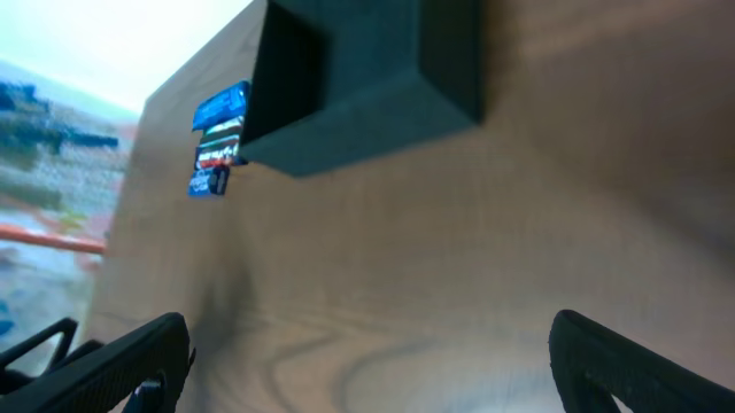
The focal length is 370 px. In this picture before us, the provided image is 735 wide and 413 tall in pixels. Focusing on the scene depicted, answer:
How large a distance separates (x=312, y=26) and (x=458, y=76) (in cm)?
23.4

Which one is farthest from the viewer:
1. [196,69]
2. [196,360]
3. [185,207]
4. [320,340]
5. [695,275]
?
[196,69]

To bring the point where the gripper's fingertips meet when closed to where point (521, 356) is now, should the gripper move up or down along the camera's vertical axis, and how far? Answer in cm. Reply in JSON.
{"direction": "down", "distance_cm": 4.9}

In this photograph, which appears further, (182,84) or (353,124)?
(182,84)

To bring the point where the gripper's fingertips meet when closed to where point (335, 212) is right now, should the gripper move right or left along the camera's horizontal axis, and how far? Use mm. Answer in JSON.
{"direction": "left", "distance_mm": 25}

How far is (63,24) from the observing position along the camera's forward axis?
0.753 m

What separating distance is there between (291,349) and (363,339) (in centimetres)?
8.7

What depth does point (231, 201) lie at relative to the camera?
1.571 ft

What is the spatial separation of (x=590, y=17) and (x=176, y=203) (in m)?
0.592

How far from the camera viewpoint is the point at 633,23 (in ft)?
0.693

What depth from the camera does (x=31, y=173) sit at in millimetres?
931

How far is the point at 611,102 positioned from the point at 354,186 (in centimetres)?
19.7

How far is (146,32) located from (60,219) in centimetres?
57.2

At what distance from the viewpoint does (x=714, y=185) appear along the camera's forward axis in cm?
17.0

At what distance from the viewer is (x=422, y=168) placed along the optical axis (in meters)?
0.287

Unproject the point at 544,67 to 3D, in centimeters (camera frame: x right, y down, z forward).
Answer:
(11.7, -8.9, 24.1)

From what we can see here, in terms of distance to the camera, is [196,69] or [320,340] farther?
[196,69]

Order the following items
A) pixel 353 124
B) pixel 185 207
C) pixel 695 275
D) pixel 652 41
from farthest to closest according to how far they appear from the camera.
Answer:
pixel 185 207 → pixel 353 124 → pixel 652 41 → pixel 695 275

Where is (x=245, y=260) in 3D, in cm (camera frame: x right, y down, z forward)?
(-13.5, 6.4, 42.1)

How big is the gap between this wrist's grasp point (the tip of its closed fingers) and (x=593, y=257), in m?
0.157

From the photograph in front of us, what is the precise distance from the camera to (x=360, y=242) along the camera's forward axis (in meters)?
0.310

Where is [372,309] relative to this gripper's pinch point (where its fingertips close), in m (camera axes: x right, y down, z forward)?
(0.007, 0.045, 0.188)

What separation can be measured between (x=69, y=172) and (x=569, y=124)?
1.173 metres

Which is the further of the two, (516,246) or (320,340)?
(320,340)

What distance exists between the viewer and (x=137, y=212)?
725 millimetres

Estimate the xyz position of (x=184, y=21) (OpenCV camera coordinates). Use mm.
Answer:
(-356, -364, 732)

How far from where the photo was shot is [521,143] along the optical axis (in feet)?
0.781
